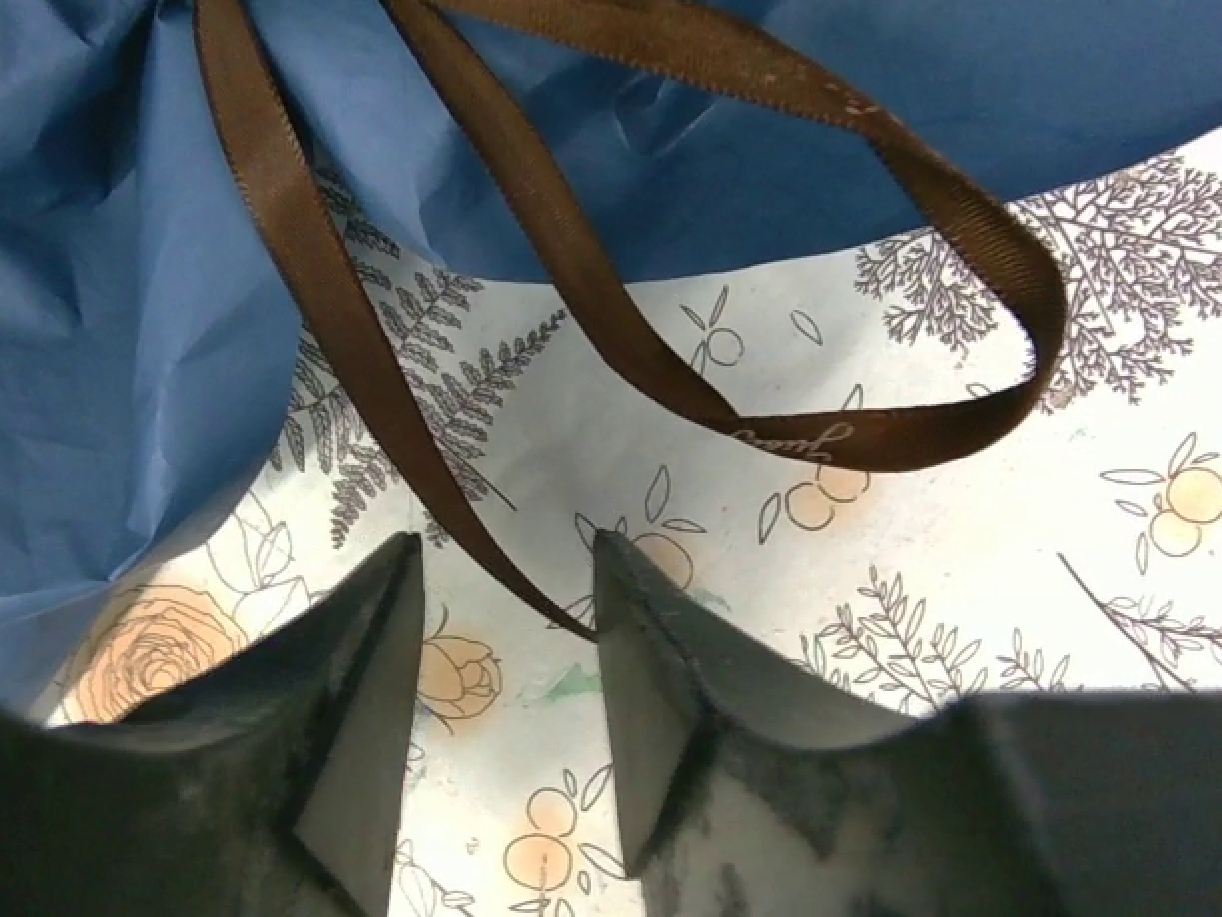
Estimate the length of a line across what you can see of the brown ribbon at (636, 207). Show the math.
True span ~ 3.6 cm
Edge pixels: (563, 299), (771, 38)
Span in pixels = sqrt((771 - 563)**2 + (299 - 38)**2) = 334 px
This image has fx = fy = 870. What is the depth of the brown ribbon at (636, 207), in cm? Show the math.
Depth = focal length * true span / span in pixels = 870 * 3.6 / 334 = 9.4 cm
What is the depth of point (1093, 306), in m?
0.150
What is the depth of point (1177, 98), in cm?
7.6
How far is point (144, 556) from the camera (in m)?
0.112
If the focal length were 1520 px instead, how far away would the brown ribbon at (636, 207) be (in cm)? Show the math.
Depth = focal length * true span / span in pixels = 1520 * 3.6 / 334 = 16.4 cm
